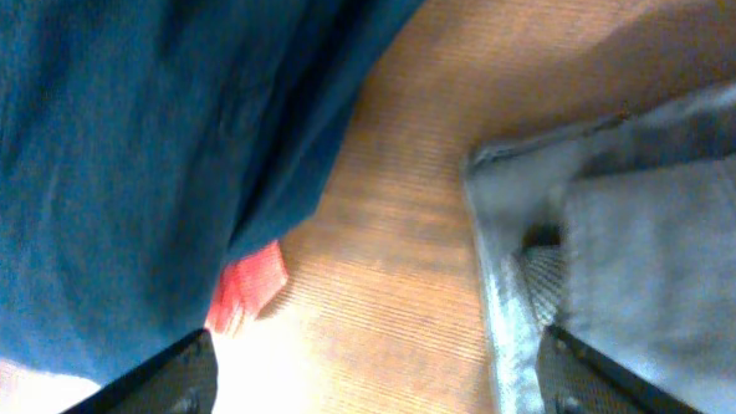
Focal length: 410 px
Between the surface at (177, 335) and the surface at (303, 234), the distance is 0.063 meters.
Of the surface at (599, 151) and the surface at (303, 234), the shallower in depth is the surface at (599, 151).
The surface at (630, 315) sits 0.114 meters from the camera.
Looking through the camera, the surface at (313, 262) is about 0.162 meters away.
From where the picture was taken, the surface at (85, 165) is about 0.083 meters away.
